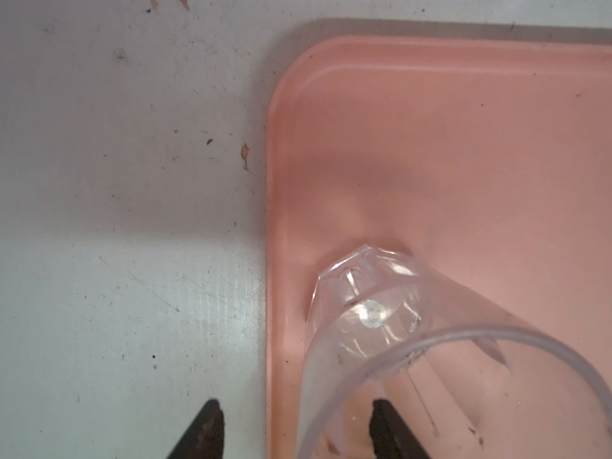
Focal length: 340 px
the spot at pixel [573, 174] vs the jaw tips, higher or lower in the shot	Higher
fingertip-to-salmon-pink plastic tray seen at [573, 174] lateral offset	Right by 0.13 metres
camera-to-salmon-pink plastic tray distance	0.16 metres
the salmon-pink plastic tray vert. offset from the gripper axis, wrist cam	Up by 0.04 metres
